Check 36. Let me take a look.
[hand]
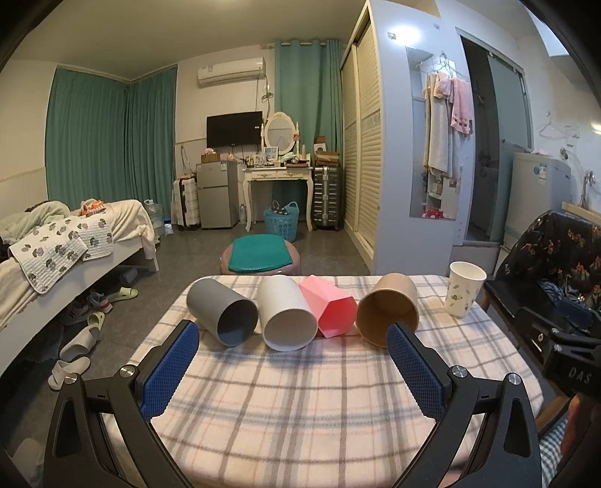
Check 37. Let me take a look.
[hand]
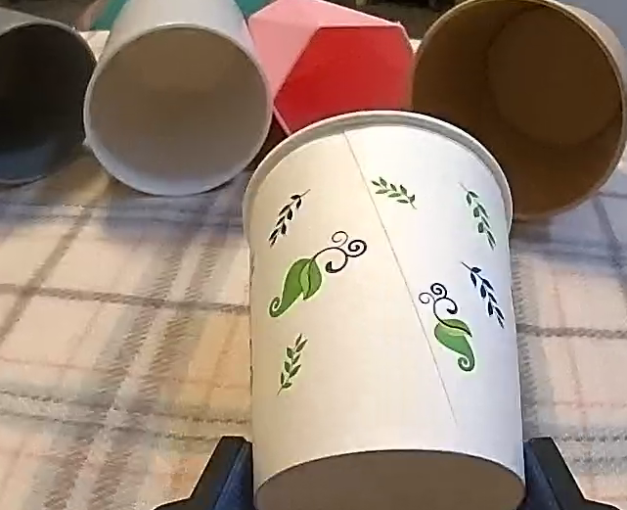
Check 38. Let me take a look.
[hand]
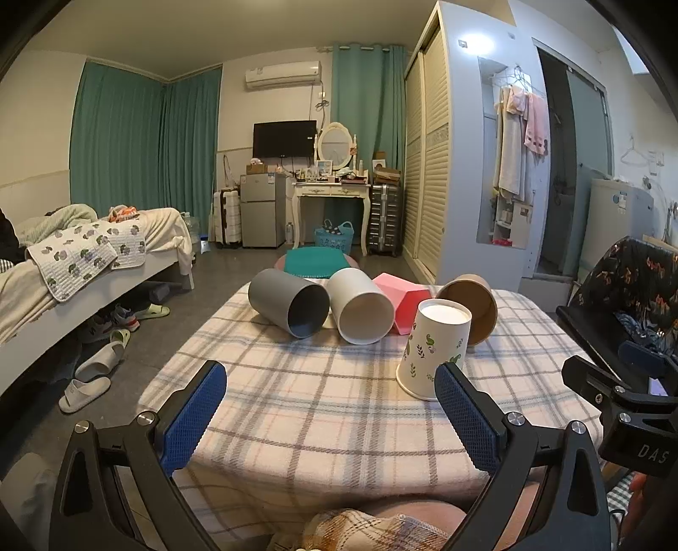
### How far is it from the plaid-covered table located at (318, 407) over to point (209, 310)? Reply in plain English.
About 55.7 inches apart.

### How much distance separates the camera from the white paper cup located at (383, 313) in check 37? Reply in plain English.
Around 4.0 inches.

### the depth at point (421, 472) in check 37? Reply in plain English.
Its depth is about 3.6 inches.

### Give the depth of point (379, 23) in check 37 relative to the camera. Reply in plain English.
It's about 9.0 inches away.

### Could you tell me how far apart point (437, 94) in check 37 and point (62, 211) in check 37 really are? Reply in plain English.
6.3 inches or so.

